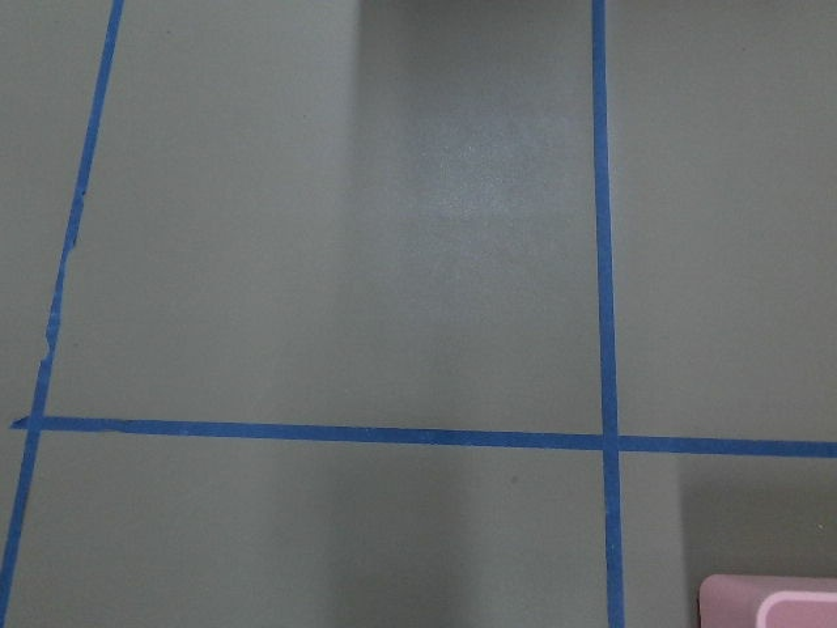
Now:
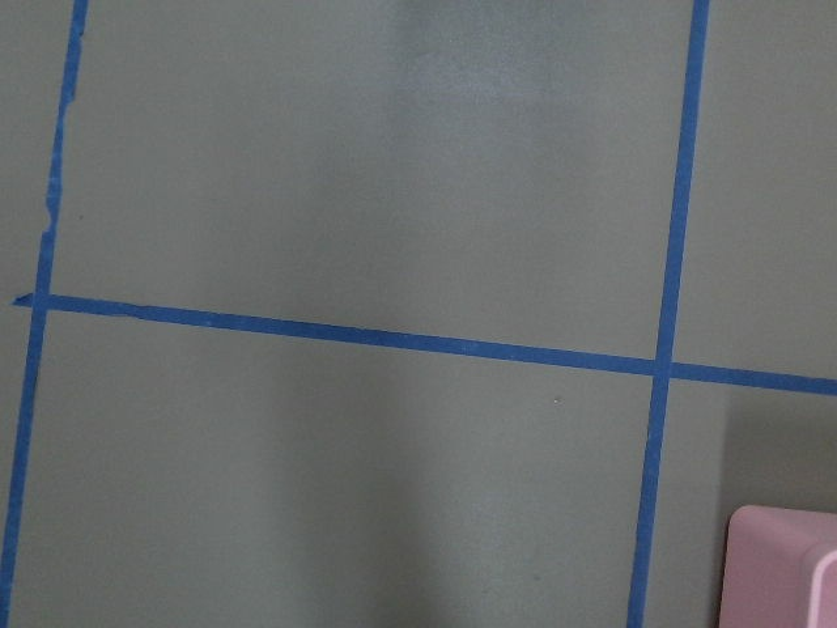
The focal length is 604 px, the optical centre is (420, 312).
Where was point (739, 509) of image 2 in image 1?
[706, 580]
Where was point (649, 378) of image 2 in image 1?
[599, 453]
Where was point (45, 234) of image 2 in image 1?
[43, 362]
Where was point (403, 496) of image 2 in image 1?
[373, 590]
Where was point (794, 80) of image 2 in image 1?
[690, 179]
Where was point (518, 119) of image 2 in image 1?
[455, 231]
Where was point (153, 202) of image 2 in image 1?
[140, 326]
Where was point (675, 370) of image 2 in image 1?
[623, 443]
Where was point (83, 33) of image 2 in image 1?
[85, 192]
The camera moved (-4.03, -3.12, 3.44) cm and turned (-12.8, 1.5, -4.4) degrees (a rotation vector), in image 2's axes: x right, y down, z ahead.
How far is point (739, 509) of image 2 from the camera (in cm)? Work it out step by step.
In image 1: (706, 580)
Lens distortion: small
Without the rotation = (706, 580) rotated by (12.8, -1.5, 4.4) degrees = (653, 447)
Parallax in x = 653 - 739 = -86 px
Pixels from centre = 653 - 420 = 233 px
Depth = (focal length * move right - pixels from centre * move ahead) / parallax = (604 * (-4.03) - 233 * 3.44) / (-86) = (-2434.12 - 801.52) / (-86) = -3235.64 / (-86) = 37.6 cm
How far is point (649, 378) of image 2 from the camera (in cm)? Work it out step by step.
In image 1: (599, 453)
Lens distortion: small
Without the rotation = (599, 453) rotated by (12.8, -1.5, 4.4) degrees = (571, 327)
Parallax in x = 571 - 649 = -78 px
Pixels from centre = 571 - 420 = 151 px
Depth = (focal length * move right - pixels from centre * move ahead) / parallax = (604 * (-4.03) - 151 * 3.44) / (-78) = (-2434.12 - 519.44) / (-78) = -2953.56 / (-78) = 37.9 cm
